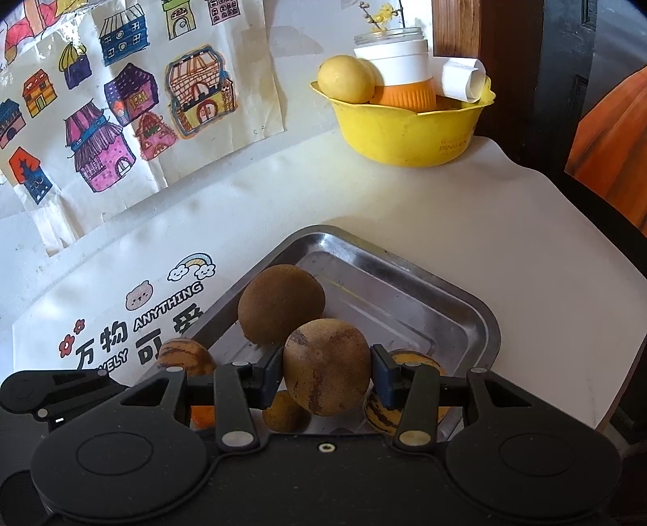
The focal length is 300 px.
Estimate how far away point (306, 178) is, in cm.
36.1
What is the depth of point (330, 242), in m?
0.28
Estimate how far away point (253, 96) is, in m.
0.33
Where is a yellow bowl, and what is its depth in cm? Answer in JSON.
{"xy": [389, 136], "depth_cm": 28.8}
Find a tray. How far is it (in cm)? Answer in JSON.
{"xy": [400, 306], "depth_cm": 23.8}
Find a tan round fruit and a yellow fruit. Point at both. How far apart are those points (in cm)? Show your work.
Tan round fruit: at (326, 355), depth ≈ 12.6 cm
Yellow fruit: at (344, 79), depth ≈ 25.2 cm
Gap in the image plane ≈ 23.0 cm
Depth gap = 25.2 − 12.6 = 12.6 cm
Distance = √(gap in the image plane² + depth gap²) = √(23.0² + 12.6²) = 26.2 cm
